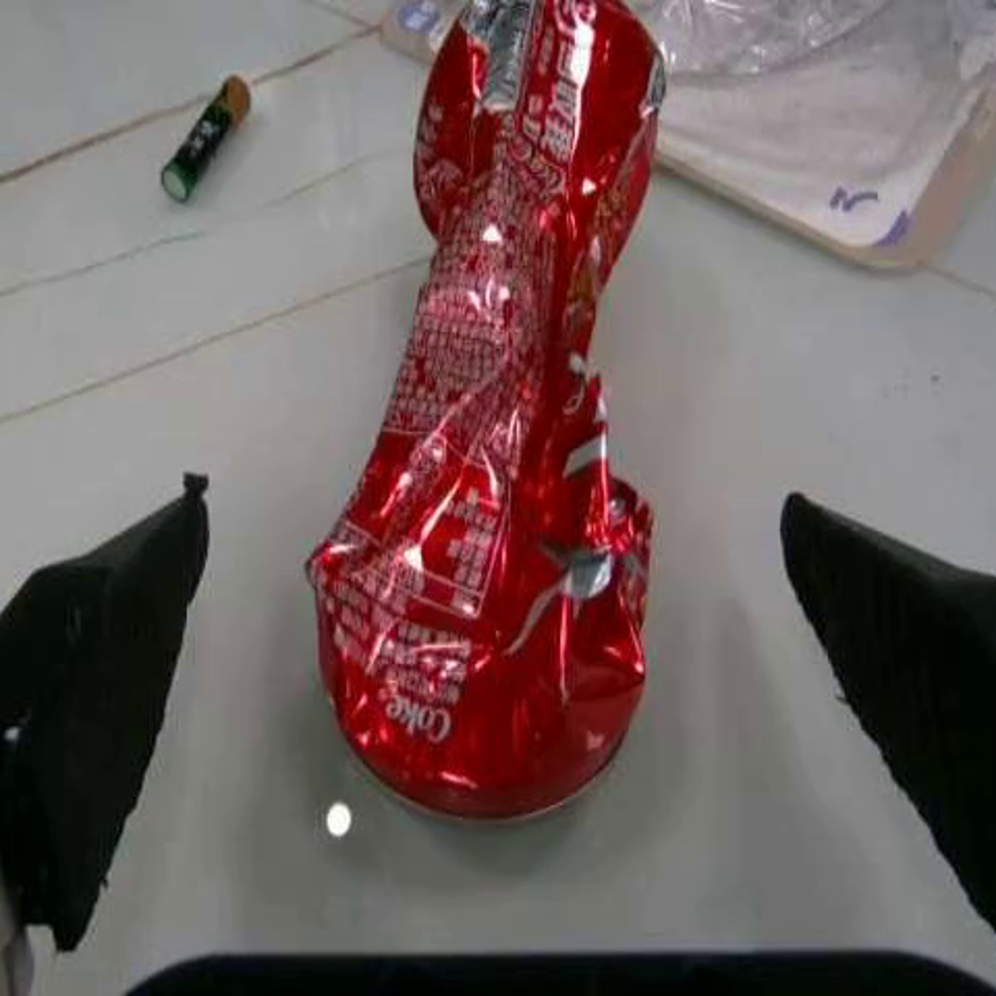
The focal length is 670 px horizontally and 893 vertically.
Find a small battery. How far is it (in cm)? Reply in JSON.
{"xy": [206, 140], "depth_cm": 21.2}
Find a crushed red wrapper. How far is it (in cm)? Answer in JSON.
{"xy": [513, 478], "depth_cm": 10.9}
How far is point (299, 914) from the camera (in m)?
0.12
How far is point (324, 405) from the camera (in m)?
0.17
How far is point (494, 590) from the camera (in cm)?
10.3
